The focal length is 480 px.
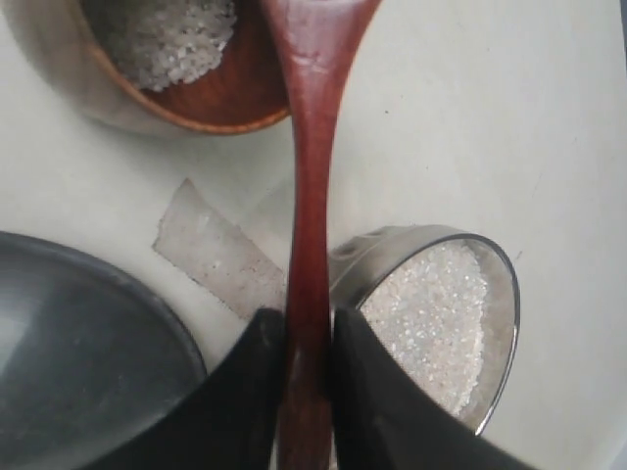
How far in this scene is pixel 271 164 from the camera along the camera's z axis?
213mm

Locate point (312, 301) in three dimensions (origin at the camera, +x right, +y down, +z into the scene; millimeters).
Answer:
(0, 18, 102)

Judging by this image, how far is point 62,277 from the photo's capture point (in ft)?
0.539

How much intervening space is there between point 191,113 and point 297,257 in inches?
2.38

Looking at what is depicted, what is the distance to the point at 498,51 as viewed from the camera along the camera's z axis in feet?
0.949

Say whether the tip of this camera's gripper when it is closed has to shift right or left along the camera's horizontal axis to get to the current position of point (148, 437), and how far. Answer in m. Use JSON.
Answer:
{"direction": "left", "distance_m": 0.022}

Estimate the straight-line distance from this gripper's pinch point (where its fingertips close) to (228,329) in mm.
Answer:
111

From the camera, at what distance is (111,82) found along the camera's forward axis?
95 mm

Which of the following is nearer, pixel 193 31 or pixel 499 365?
pixel 193 31

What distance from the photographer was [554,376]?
18.33 inches

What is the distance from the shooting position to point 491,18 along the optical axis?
0.911 ft

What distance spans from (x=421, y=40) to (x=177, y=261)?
16.4 cm

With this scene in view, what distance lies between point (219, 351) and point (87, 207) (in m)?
0.091

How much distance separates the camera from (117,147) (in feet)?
0.566

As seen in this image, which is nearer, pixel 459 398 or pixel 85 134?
pixel 85 134

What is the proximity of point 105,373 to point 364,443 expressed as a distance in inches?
5.99

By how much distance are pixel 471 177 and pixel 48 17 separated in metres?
0.261

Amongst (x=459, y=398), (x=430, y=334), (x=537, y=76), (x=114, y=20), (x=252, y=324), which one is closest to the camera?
(x=252, y=324)

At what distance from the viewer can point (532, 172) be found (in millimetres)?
348

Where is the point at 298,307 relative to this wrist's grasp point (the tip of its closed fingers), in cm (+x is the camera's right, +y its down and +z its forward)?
(-0.2, -1.2, -1.8)

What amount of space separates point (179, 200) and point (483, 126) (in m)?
0.198

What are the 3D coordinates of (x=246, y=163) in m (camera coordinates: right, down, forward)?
(-0.028, -0.022, 0.206)

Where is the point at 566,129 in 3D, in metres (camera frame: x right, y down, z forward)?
(0.189, -0.063, 0.361)

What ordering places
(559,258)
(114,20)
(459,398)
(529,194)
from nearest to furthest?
(114,20) → (459,398) → (529,194) → (559,258)

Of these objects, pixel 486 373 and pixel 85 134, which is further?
pixel 486 373

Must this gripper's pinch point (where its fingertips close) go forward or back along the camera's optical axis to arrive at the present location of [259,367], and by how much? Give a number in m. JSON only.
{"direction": "back", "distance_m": 0.033}

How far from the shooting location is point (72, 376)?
0.183 metres
